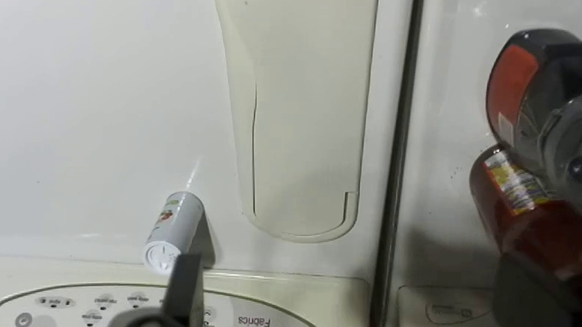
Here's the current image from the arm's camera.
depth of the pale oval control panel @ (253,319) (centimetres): 56.0
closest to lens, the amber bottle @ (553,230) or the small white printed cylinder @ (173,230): amber bottle
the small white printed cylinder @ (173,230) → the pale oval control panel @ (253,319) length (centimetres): 13.5
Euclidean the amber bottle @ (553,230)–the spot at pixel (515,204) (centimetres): 4.0
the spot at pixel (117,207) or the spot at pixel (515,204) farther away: spot at pixel (117,207)
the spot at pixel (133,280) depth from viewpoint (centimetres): 59.2
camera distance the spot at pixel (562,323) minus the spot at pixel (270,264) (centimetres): -46.1
